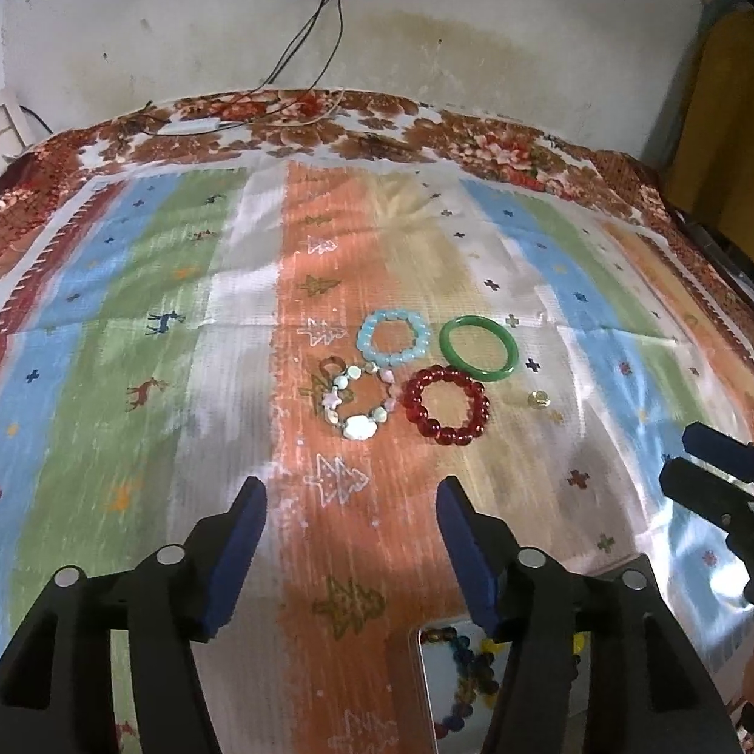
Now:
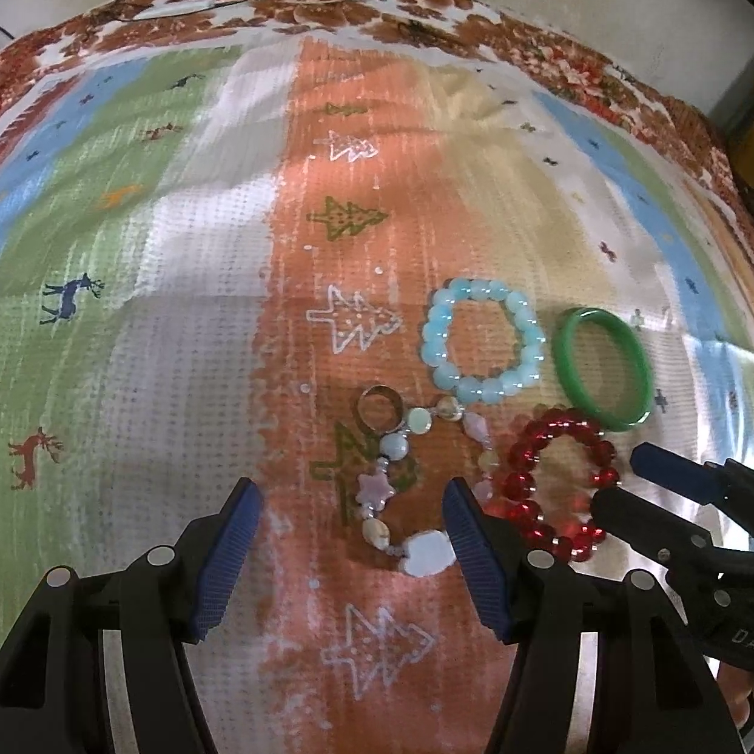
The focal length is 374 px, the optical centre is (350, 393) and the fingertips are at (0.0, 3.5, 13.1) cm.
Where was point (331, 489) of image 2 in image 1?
[309, 399]
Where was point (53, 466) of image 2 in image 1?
[161, 393]
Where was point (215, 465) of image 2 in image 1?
[251, 389]
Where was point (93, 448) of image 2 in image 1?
[186, 384]
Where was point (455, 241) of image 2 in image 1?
[378, 292]
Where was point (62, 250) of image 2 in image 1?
[157, 298]
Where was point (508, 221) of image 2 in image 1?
[415, 277]
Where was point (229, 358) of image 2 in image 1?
[258, 349]
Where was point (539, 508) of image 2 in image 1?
[426, 411]
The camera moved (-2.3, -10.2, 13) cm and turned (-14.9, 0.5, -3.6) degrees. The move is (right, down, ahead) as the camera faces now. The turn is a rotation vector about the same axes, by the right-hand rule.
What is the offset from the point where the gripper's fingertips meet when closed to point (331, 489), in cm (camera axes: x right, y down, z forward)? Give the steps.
Match in image 1: (309, 399)
Lens distortion: small
With the camera's turn undone = (309, 399) rotated by (14.9, -0.5, 3.6) degrees = (307, 297)
Shift in y = 297 − 489 = -192 px
Pixels from centre = 297 − 393 = -96 px
Depth = (focal length × move down − pixels from centre × move ahead) / shift = (374 × (-10.2) − (-96) × 13) / (-192) = (-3814.8 − (-1248)) / (-192) = -2566.8 / (-192) = 13.4 cm
Right of the camera = (x − centre x) × depth / focal length = (331 − 350) × 13.4 / 374 = -0.7 cm
Down from the camera = (y − centre y) × depth / focal length = (489 − 393) × 13.4 / 374 = 3.4 cm
Offset = (right, down, depth) − fingertips = (-0.7, 3.4, 13.4) − (0.0, 3.5, 13.1) = (-0.7, -0.1, 0.3) cm
Between the fingers? yes
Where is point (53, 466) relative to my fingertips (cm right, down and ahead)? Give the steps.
Match in image 1: (161, 393)
Lens distortion: too large to triangulate
Estimated depth ≈ 11.2 cm
Right of the camera ≈ -11.9 cm
Down from the camera ≈ 2.9 cm
Offset = (right, down, depth) − fingertips = (-11.9, 2.9, 11.2) − (0.0, 3.5, 13.1) = (-11.9, -0.6, -1.9) cm
Between the fingers? no
